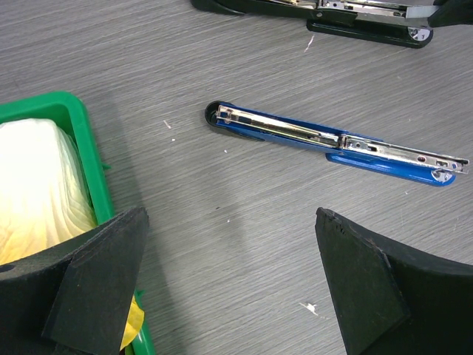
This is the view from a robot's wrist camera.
Q1. Width of the blue stapler please. Report lengths in cm.
A1. 3.4 cm or so.

Q2. Range to the blue stapler (cm)?
A2. Somewhere near 29.7 cm.

Q3. what length is the blue stapler
Report lengths in cm.
A3. Around 27.8 cm long.

